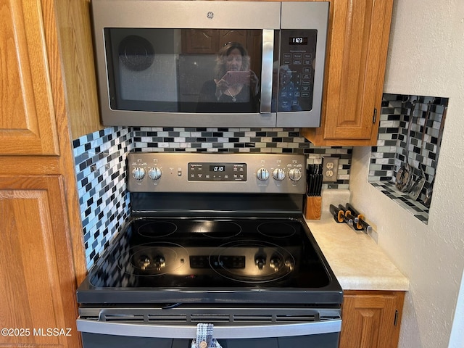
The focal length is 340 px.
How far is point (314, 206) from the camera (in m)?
1.60
